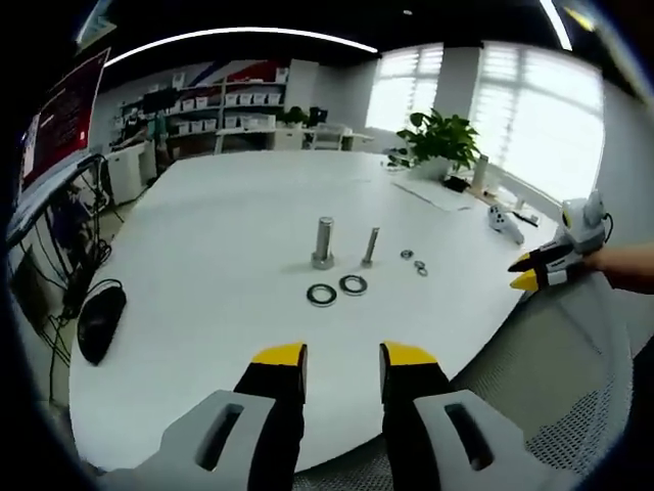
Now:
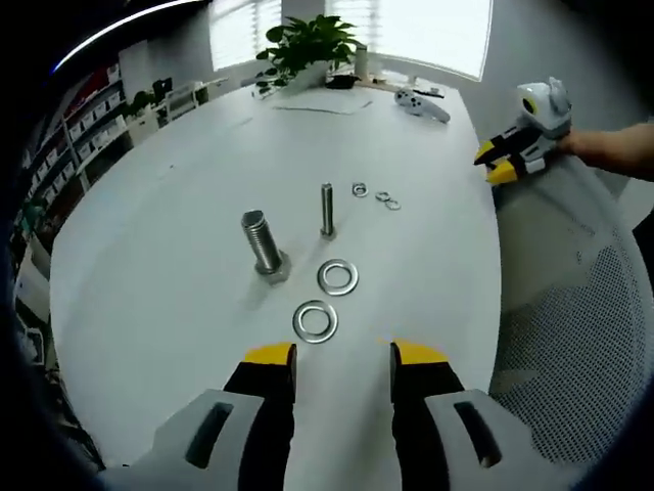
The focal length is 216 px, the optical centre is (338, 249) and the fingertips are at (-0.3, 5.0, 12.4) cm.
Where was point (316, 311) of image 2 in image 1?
[326, 291]
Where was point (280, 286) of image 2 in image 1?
[317, 271]
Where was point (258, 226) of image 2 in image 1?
[327, 223]
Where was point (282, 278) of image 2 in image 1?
[322, 268]
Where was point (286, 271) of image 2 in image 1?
[328, 266]
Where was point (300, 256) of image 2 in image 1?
[342, 265]
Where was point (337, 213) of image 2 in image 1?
[379, 255]
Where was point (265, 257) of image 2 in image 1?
[320, 246]
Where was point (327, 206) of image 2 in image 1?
[371, 242]
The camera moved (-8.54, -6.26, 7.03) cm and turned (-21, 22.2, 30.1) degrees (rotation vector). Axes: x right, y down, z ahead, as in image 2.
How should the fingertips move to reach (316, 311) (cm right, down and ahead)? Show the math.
In image 1: (326, 291)
Lens distortion: small
Corrected for the turn = (326, 291) rotated by (21, -22.2, -30.1) degrees = (243, 238)
Shift in x = 243 − 316 = -73 px
Pixels from centre = 243 − 338 = -95 px
Depth = (focal length × move right − pixels from centre × move ahead) ÷ shift = (216 × (-8.54) − (-95) × 7.03) ÷ (-73) = (-1844.64 − (-667.85)) ÷ (-73) = -1176.79 ÷ (-73) = 16.1 cm
Right of the camera ≈ -1.7 cm
Down from the camera ≈ 4.8 cm
Offset = (right, down, depth) − fingertips = (-1.7, 4.8, 16.1) − (-0.3, 5.0, 12.4) = (-1.4, -0.2, 3.7) cm
Would the fingertips close on that exact spot? no
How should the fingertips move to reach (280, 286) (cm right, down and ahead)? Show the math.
In image 1: (317, 271)
Lens distortion: small
Corrected for the turn = (317, 271) rotated by (21, -22.2, -30.1) degrees = (221, 224)
Shift in y = 224 − 286 = -62 px
Pixels from centre = 224 − 249 = -25 px
Depth = (focal length × move down − pixels from centre × move ahead) ÷ shift = (216 × (-6.26) − (-25) × 7.03) ÷ (-62) = (-1352.16 − (-175.75)) ÷ (-62) = -1176.41 ÷ (-62) = 19.0 cm
Right of the camera ≈ -5.3 cm
Down from the camera ≈ 3.4 cm
Offset = (right, down, depth) − fingertips = (-5.3, 3.4, 19.0) − (-0.3, 5.0, 12.4) = (-5.0, -1.6, 6.6) cm
Would the fingertips close on that exact spot? no
